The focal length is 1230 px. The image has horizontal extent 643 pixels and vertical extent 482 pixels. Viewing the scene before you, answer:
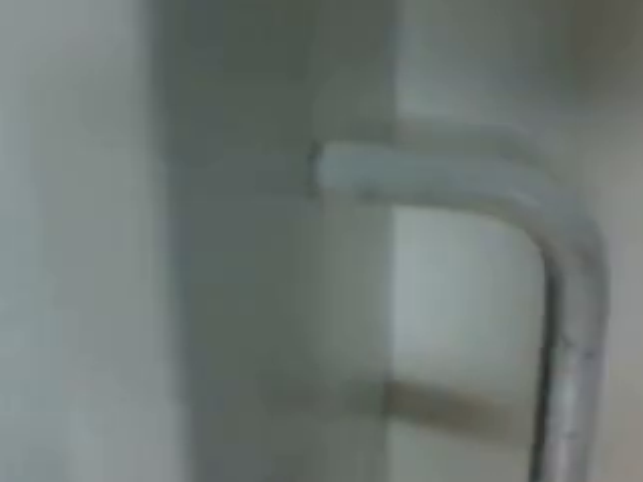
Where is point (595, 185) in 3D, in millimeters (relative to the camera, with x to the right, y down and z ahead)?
(33, -6, 151)

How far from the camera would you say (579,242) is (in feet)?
0.50

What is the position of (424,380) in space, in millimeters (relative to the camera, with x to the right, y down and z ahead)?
(14, 19, 168)

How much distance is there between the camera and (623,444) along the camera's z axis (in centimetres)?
16.1

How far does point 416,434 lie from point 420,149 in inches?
1.66

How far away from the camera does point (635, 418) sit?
0.522 feet

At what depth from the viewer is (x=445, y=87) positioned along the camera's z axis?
15.5 cm

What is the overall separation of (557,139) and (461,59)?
0.050 feet

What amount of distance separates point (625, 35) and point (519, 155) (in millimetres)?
19

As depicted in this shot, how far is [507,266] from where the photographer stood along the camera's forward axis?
0.16 m

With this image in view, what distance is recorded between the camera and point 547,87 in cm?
15.0

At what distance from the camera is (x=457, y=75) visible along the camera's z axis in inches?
6.04

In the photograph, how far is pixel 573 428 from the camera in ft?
0.52

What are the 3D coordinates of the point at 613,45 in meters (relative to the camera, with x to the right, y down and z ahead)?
(0.033, -0.022, 0.146)

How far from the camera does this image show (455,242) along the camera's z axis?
0.525ft
